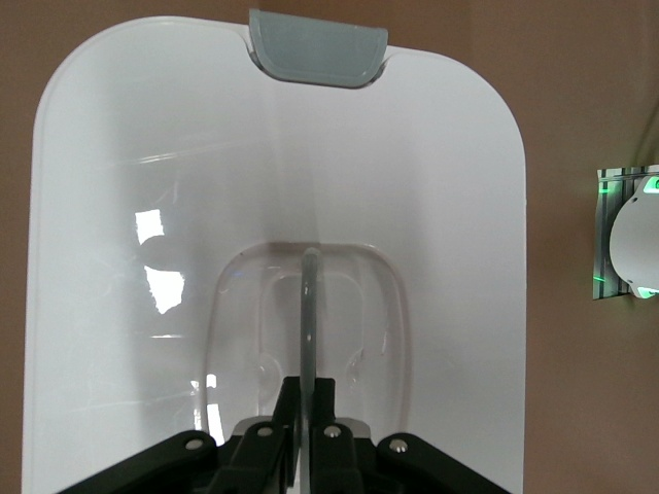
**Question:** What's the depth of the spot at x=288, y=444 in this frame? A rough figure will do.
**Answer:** Looks like 12cm.

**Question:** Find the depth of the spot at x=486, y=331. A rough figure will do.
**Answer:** About 21cm.

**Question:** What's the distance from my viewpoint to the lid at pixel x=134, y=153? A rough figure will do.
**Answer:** Approximately 18cm.

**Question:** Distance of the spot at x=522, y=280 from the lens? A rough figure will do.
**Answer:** I'd estimate 22cm.

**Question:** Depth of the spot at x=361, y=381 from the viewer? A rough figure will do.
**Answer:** I'd estimate 20cm.

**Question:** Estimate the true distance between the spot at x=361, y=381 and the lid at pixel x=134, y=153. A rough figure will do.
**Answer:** Somewhere around 16cm.

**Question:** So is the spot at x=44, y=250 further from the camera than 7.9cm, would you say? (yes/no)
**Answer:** Yes.

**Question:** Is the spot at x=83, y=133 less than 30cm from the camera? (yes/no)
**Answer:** Yes.

